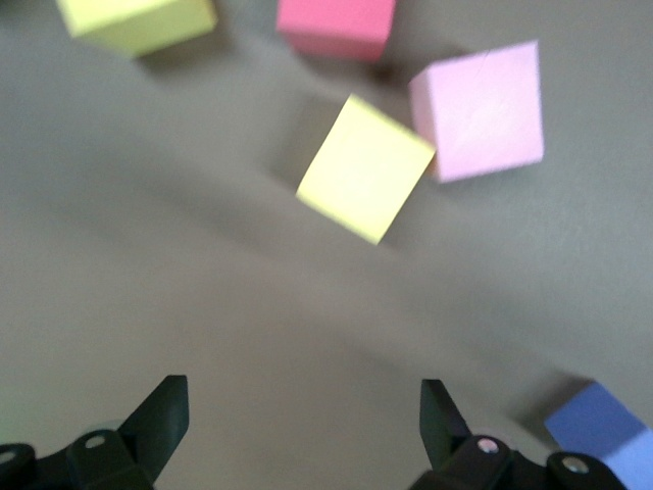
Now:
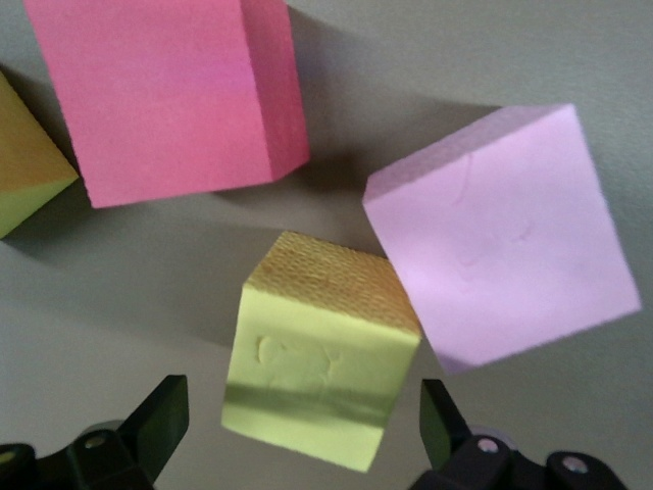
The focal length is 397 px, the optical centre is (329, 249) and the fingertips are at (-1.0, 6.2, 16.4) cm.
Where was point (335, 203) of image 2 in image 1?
[385, 93]
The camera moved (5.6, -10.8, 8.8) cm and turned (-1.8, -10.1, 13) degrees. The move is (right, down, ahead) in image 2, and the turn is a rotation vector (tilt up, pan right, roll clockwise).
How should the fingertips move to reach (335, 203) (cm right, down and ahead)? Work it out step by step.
Match in image 1: (385, 93)
Lens distortion: small
Without the rotation = (385, 93) rotated by (1.8, 10.1, -13) degrees = (419, 56)
Parallax in y = 56 - 203 = -147 px
Pixels from centre = 56 - 249 = -193 px
Depth = (focal length · move down - pixels from centre · move ahead) / parallax = (397 · (-10.8) - (-193) · 8.8) / (-147) = (-4287.6 - (-1698.4)) / (-147) = -2589.2 / (-147) = 17.6 cm
Right of the camera = (x - centre x) · depth / focal length = (335 - 329) · 17.6 / 397 = 0.3 cm
Down from the camera = (y - centre y) · depth / focal length = (203 - 249) · 17.6 / 397 = -2.0 cm
Offset = (right, down, depth) - fingertips = (0.3, -2.0, 17.6) - (-1.0, 6.2, 16.4) = (1.3, -8.2, 1.2) cm
Between the fingers? no
